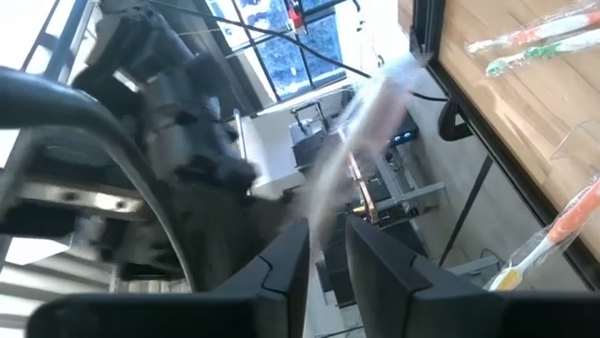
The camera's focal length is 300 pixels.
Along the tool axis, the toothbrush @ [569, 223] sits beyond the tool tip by 112 mm.
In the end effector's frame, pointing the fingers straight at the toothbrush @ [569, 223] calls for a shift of 200 mm to the right and 63 mm down.
